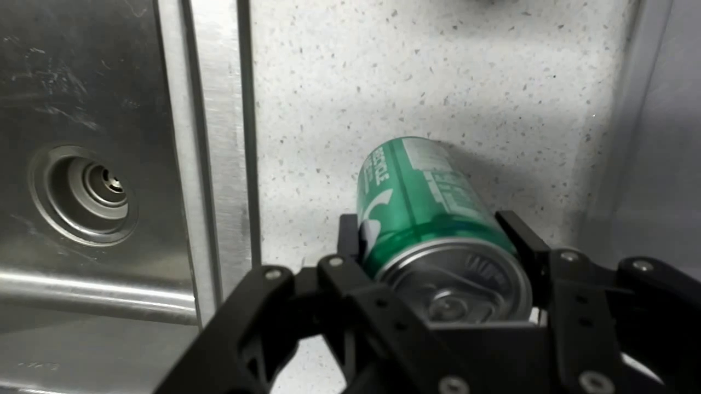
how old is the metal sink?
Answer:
can't tell the sink's age from a photo.
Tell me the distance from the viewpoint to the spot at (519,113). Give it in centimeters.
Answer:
21.6 centimetres
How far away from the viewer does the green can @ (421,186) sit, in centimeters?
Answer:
15.5 centimetres
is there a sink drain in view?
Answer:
yes, on the left
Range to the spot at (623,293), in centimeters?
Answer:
11.2 centimetres
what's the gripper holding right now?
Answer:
a green can
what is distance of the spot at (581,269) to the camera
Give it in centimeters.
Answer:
11.6 centimetres
